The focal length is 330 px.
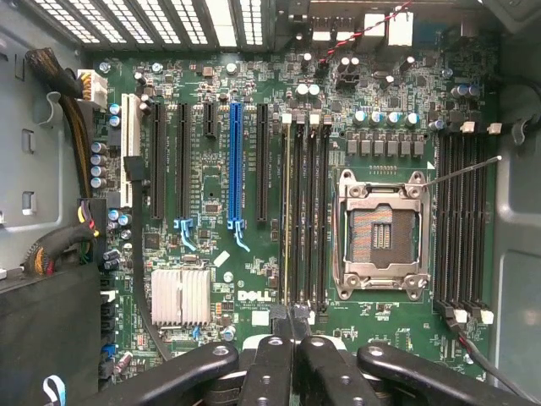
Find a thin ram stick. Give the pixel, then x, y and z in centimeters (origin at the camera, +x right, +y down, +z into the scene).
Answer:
(284,212), at (1.2, 0.4, 26.0)

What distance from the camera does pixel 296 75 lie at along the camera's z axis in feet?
0.860

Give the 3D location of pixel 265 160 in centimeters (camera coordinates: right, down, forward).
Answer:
(-0.3, -3.6, 25.4)

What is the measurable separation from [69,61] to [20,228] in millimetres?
130

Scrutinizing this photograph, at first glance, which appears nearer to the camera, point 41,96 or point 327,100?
point 41,96

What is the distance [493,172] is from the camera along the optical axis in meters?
0.264

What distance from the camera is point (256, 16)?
0.209 meters

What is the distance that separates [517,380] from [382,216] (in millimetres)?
153

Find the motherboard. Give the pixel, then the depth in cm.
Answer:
[212,253], 26.6 cm

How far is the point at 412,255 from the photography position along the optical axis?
0.862ft

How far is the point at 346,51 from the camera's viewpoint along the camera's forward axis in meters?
0.260

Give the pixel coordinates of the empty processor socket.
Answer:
(381, 228)

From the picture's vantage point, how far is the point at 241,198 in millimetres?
262

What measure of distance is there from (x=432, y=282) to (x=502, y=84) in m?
0.165

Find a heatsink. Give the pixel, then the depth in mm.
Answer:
(180, 295), 259 mm

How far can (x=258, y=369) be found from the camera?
8.9 centimetres

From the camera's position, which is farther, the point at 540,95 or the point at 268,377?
the point at 540,95

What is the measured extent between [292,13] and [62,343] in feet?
0.864

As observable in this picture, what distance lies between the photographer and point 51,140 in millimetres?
226

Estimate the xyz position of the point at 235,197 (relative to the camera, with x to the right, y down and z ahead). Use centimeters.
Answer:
(-2.6, -0.7, 25.8)

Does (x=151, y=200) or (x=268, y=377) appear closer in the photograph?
(x=268, y=377)
